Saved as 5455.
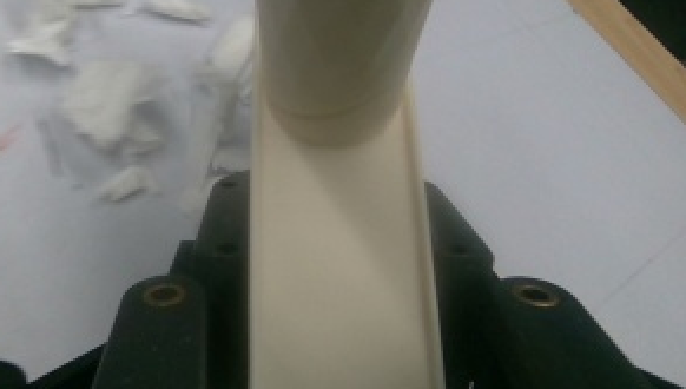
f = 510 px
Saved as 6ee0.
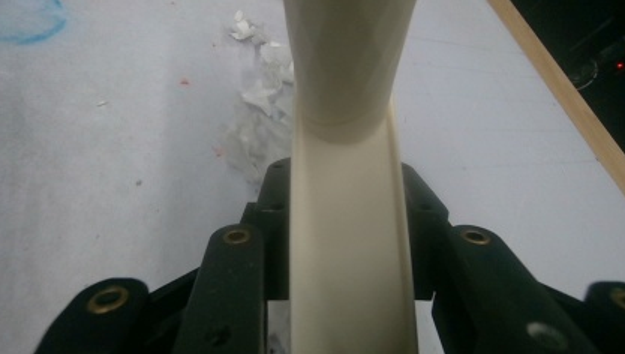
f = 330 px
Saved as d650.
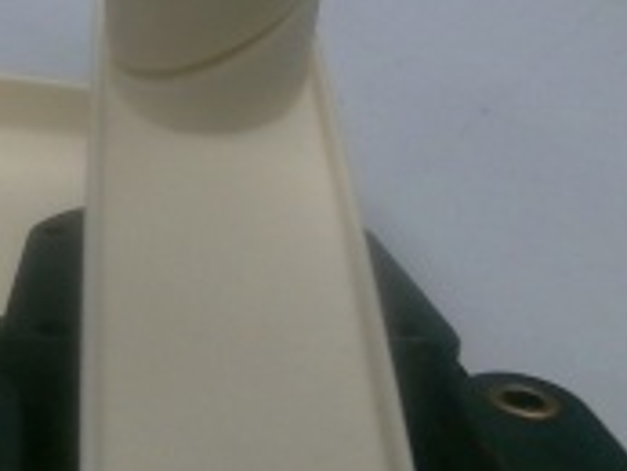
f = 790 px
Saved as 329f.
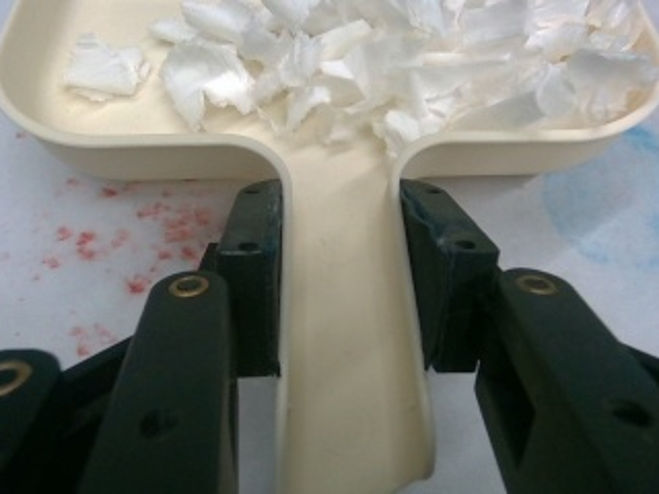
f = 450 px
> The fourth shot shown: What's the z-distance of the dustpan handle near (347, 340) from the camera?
9.4 cm
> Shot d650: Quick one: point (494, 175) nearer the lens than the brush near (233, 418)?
No
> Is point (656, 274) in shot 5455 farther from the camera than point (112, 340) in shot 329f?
Yes
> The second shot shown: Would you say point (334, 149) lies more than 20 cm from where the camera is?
No
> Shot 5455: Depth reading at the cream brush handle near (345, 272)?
7.9 cm
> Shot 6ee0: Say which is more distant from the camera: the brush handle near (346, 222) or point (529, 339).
The brush handle near (346, 222)
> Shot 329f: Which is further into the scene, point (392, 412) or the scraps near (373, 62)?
The scraps near (373, 62)
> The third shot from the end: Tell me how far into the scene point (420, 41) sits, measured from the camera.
26.1 cm
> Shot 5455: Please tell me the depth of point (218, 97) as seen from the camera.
17.5 cm
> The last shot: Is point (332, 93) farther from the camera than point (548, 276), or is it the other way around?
Point (332, 93)
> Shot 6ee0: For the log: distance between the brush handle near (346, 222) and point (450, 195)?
13.3 cm
